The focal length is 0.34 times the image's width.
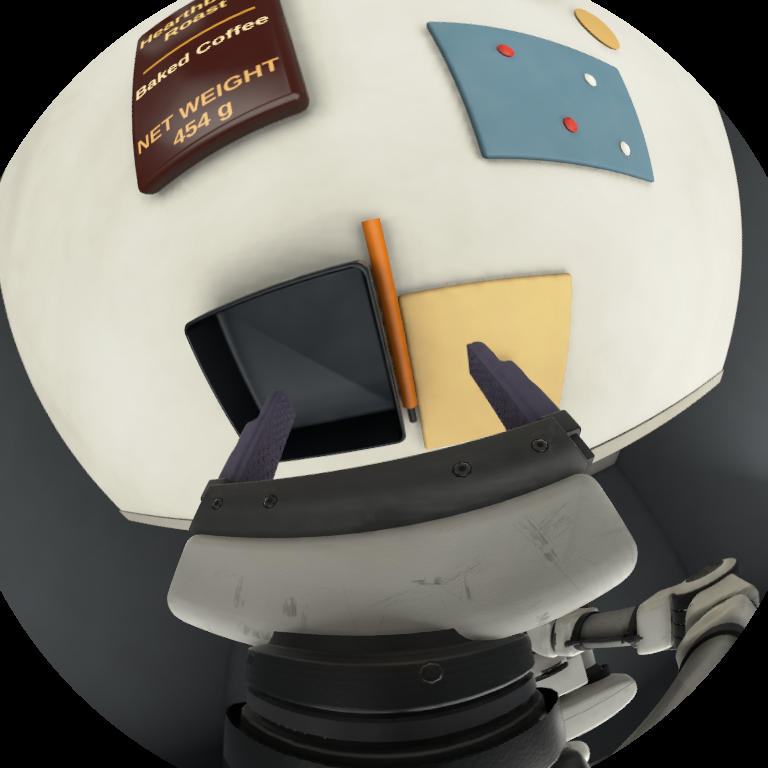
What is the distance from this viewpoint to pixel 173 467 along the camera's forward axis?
0.293 m

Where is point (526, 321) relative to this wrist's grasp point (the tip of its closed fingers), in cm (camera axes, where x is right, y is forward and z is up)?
(13.0, 5.0, 5.3)

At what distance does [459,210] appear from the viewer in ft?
0.539

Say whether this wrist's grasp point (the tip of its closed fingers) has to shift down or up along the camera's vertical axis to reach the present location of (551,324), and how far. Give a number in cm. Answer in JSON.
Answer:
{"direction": "up", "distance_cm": 5.3}

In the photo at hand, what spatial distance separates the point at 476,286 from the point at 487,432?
0.505ft

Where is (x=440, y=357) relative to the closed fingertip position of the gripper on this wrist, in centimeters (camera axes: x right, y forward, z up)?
(5.3, 6.5, 2.1)

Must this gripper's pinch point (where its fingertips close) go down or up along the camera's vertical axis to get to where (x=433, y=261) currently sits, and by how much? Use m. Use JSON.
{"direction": "up", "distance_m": 0.093}

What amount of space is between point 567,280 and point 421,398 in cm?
17.7

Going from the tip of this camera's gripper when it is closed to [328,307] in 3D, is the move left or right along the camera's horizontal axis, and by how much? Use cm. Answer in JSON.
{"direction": "left", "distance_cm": 3.8}

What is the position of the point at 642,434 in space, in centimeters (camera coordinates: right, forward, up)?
(47.9, 31.2, -9.4)

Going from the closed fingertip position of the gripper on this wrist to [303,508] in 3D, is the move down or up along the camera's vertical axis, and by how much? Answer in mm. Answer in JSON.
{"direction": "down", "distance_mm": 32}

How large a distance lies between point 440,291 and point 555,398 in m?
0.179

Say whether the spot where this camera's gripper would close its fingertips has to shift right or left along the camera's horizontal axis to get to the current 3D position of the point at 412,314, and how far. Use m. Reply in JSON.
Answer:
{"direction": "right", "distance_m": 0.027}

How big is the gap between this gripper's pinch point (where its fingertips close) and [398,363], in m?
0.065

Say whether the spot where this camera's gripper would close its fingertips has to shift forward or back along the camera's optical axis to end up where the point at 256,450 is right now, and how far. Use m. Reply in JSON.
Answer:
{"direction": "back", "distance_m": 0.045}

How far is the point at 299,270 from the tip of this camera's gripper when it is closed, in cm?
11.0

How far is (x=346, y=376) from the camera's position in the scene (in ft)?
0.745

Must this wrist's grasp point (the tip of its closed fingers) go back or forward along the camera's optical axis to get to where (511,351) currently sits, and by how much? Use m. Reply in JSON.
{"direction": "forward", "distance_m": 0.065}

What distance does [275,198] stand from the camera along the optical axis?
0.152 m

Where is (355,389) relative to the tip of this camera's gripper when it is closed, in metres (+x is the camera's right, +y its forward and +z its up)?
(-0.021, 0.081, -0.007)
